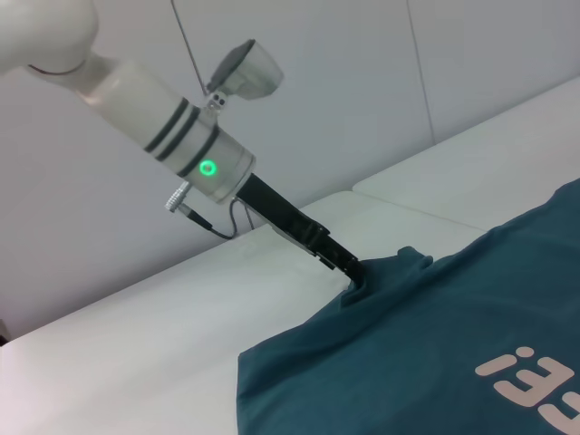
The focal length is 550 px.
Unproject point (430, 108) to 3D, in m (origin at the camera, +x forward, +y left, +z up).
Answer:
(1.002, -0.246, 0.202)

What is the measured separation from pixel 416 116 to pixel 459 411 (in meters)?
0.679

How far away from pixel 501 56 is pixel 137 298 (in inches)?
30.80

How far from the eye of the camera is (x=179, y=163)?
0.501m

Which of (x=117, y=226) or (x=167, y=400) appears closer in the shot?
(x=167, y=400)

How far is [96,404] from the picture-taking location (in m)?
0.558

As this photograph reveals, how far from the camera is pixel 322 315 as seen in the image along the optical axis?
1.897 feet

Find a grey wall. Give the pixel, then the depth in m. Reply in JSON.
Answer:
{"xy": [362, 91], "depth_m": 0.935}

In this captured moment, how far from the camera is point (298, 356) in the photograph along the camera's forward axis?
51.6 centimetres

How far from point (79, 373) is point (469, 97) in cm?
80.6

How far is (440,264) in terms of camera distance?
0.592 metres

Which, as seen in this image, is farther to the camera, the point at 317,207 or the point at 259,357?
the point at 317,207

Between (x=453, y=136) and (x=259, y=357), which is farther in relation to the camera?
(x=453, y=136)

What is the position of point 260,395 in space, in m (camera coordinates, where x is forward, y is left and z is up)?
(0.486, 0.030, -0.155)

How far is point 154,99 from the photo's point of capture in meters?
0.484

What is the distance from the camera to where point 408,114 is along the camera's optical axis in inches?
38.75

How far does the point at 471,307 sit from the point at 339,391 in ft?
0.502

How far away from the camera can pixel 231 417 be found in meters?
0.481
